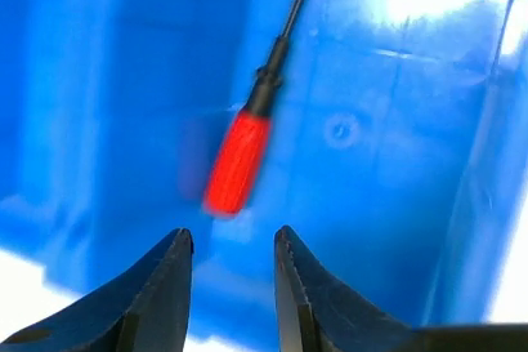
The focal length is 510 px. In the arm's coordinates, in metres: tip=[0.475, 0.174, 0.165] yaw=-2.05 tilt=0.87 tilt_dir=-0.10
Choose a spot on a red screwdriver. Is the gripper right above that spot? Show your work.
Red screwdriver: at (237, 164)
Going straight down, the gripper lands at: (342, 188)
Gap right in the picture ≈ -0.050 m
Gap up in the picture ≈ 0.014 m
Picture right, in the arm's axes = (cos(yaw), sin(yaw)) = (cos(-2.05), sin(-2.05)) = (-0.461, -0.887)
Picture up, in the arm's axes = (-sin(yaw), cos(yaw)) = (0.887, -0.461)
Move = gap right × picture right + gap up × picture up = -0.050 × (-0.461, -0.887) + 0.014 × (0.887, -0.461) = (0.035, 0.038) m
New position = tip + move = (0.475, 0.174) + (0.035, 0.038) = (0.510, 0.212) m
Length of the move = √(0.035² + 0.038²) = 0.052 m
Lined up (within 0.02 m)? 0.052 ≥ 0.02, so no
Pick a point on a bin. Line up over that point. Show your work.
Bin: at (90, 71)
Going straight down, the gripper lands at: (342, 188)
Gap right in the picture ≈ -0.065 m
Gap up in the picture ≈ 0.054 m
Picture right, in the arm's axes = (cos(yaw), sin(yaw)) = (cos(-2.05), sin(-2.05)) = (-0.461, -0.887)
Picture up, in the arm's axes = (-sin(yaw), cos(yaw)) = (0.887, -0.461)
Move = gap right × picture right + gap up × picture up = -0.065 × (-0.461, -0.887) + 0.054 × (0.887, -0.461) = (0.078, 0.033) m
New position = tip + move = (0.475, 0.174) + (0.078, 0.033) = (0.553, 0.207) m
Length of the move = √(0.078² + 0.033²) = 0.085 m
Lined up to begin with (within 0.02 m)? 0.085 ≥ 0.02, so no
